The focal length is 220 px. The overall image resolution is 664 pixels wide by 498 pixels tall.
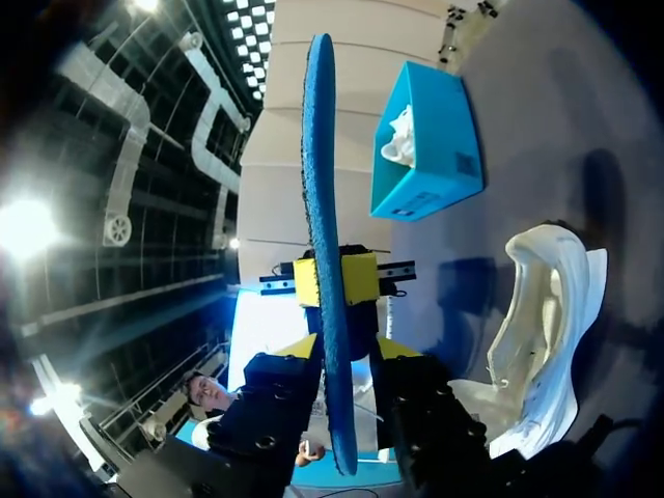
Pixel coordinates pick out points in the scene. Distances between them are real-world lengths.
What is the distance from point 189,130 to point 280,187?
153.99 inches

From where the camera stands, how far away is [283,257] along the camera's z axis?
6.307 ft

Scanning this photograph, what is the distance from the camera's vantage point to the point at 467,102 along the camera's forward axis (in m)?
0.329

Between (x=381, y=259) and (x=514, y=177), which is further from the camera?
(x=381, y=259)

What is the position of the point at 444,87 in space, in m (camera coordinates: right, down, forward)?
(0.205, -0.352, 0.325)

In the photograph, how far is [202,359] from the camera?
4.793m

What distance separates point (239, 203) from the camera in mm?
1774

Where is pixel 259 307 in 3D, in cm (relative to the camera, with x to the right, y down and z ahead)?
(-77.3, 46.6, 179.7)

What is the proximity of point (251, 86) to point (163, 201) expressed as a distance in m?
3.589

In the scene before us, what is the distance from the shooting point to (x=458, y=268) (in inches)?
15.90

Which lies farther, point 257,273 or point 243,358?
point 257,273

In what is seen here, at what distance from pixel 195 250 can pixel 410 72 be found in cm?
569.0

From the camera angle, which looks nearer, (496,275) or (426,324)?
(496,275)

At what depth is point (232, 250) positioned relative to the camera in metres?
5.840

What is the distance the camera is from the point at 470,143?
322 mm

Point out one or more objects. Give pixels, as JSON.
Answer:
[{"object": "insole", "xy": [324, 156]}]

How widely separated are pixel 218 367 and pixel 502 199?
776.4 cm

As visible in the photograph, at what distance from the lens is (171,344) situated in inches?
144.00
